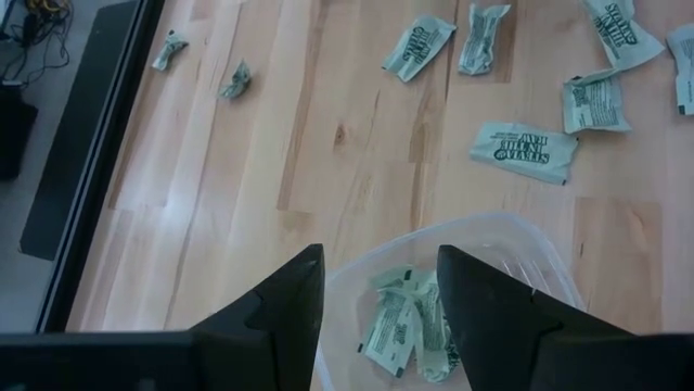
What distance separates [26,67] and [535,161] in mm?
3295

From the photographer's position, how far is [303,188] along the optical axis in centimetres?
29.4

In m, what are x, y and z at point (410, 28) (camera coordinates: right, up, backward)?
(0.049, 0.137, -0.282)

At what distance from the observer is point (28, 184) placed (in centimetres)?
201.8

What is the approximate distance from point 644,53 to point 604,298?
15.4 cm

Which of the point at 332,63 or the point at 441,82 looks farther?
the point at 332,63

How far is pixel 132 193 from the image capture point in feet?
1.221

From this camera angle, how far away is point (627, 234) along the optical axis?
0.667ft

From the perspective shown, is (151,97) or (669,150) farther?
(151,97)

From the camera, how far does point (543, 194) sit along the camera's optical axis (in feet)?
0.736

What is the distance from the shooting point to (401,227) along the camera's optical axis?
0.255m

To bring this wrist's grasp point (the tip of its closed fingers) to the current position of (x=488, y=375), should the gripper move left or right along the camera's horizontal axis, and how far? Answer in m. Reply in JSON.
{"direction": "right", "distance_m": 0.020}

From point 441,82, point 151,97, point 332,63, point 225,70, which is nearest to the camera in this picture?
point 441,82

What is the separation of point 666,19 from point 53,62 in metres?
3.052

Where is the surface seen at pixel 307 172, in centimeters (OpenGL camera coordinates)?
(-3.6, 2.3, -29.6)

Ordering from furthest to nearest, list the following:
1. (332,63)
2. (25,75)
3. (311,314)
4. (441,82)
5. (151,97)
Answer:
(25,75) → (151,97) → (332,63) → (441,82) → (311,314)

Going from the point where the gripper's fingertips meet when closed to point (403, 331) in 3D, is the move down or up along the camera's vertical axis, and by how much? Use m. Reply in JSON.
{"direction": "down", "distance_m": 0.069}

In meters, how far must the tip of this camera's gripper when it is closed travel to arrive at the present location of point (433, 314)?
0.121

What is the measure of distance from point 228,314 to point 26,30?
358.0 cm

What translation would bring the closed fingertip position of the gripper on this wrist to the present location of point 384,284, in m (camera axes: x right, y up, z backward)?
(0.014, -0.040, -0.136)

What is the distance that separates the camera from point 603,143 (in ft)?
0.714

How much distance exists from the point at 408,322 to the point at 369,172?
0.113 metres

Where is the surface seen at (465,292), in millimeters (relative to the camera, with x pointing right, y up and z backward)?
(28, -23, -86)

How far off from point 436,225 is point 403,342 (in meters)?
0.081

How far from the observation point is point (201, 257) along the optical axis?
31.8 centimetres

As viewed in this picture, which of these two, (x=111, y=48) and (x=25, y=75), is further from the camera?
(x=25, y=75)

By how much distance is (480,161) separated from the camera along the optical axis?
243 mm
